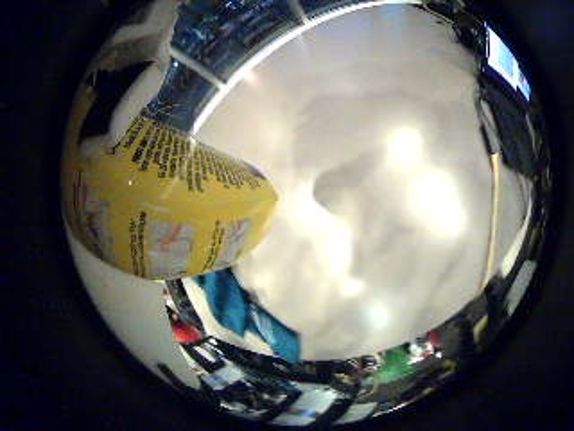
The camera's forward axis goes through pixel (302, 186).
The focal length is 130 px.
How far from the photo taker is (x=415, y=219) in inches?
6.68

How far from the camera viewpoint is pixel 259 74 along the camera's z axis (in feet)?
1.295

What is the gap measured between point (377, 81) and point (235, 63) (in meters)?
2.068

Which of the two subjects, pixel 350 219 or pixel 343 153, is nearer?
pixel 350 219

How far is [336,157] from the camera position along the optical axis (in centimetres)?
23.9

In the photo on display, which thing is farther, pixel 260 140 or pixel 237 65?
pixel 237 65

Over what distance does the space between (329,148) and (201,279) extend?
0.423m

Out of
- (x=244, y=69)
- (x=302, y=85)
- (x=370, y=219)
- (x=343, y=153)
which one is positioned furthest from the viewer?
(x=244, y=69)

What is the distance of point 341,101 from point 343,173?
15.6cm

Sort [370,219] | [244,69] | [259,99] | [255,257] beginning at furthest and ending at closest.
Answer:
1. [244,69]
2. [259,99]
3. [255,257]
4. [370,219]

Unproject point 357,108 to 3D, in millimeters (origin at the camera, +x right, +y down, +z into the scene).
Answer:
(103, -140, 240)

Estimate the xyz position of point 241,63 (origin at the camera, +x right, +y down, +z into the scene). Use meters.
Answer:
(-0.869, -1.549, 1.331)

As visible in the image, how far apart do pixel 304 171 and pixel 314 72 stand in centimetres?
27.2

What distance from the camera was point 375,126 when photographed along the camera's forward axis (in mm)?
221

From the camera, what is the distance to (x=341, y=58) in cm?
28.3

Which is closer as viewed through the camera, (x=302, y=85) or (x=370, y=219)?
(x=370, y=219)

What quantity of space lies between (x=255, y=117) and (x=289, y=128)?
13.1 centimetres

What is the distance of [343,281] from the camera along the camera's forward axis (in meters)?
0.192

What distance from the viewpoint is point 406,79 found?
0.208m

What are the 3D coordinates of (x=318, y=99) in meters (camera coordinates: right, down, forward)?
(0.028, -0.179, 0.277)

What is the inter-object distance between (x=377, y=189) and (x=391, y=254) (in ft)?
0.355

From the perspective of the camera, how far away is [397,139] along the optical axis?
203mm

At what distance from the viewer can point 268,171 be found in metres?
0.292
